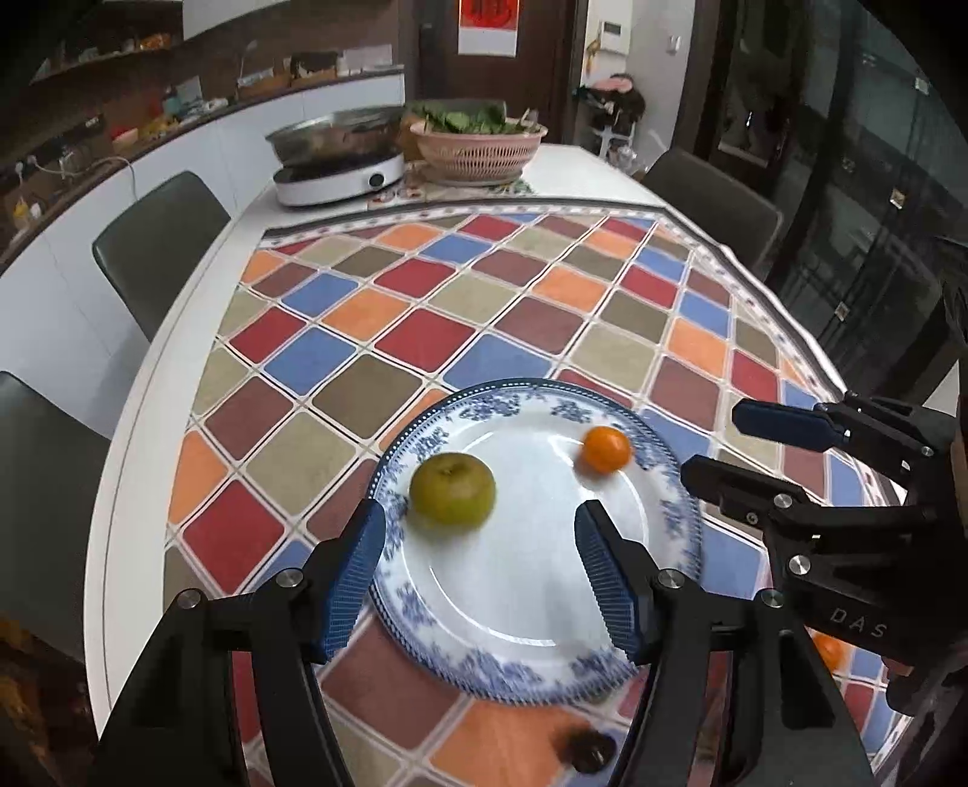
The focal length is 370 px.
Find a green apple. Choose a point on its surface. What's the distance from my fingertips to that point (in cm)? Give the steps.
Where the fingertips would meet: pixel (479, 508), depth: about 13.1 cm
Green apple: pixel (452, 490), depth: about 19.2 cm
Forward = object depth - fingertip depth = 19.2 - 13.1 = 6.1 cm
Right of the fingertips: about -1.4 cm
Down from the fingertips: about 0.7 cm
Straight-line distance = sqrt(forward^2 + right^2 + down^2) = sqrt(6.1^2 + (-1.4)^2 + 0.7^2) = 6.3 cm
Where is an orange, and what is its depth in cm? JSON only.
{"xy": [606, 449], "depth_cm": 23.0}
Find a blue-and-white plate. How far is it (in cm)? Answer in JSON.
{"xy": [495, 608], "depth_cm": 19.0}
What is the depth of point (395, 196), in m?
0.54
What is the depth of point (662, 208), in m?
0.59
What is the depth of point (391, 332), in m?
0.33
